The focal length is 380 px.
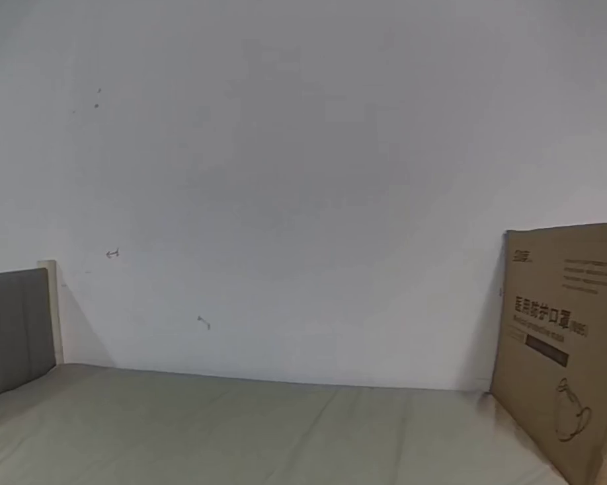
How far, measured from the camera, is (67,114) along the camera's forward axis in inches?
47.08

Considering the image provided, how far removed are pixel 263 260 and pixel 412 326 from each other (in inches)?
18.99

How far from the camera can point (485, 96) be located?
1058 mm

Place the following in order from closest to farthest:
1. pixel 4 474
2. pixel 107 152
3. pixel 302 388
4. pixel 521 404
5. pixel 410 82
1. pixel 4 474
2. pixel 521 404
3. pixel 302 388
4. pixel 410 82
5. pixel 107 152

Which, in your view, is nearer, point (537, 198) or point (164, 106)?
point (537, 198)

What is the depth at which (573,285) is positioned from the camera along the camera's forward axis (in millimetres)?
677

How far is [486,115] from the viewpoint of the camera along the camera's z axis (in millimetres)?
1057

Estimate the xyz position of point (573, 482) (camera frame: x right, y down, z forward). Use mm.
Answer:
(542, 411, 500)

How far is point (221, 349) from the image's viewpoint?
1.118 m

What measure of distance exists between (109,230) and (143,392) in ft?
1.875

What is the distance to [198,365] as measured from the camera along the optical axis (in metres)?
1.123

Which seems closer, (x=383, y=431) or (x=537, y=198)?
(x=383, y=431)

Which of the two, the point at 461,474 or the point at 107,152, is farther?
the point at 107,152

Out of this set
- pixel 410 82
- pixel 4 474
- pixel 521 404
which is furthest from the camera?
pixel 410 82

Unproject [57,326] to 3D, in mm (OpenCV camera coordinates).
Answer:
(-895, 265, 1148)

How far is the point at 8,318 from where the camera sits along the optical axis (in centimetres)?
90.1

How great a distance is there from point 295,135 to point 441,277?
1.940 ft

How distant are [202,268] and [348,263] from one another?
0.443 meters

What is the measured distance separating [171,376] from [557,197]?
1347 millimetres

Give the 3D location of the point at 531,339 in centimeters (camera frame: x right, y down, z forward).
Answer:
(58.6, 21.2, 82.8)

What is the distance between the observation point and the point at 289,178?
1112 millimetres

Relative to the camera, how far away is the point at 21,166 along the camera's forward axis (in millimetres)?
1213

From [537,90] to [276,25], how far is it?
844 millimetres
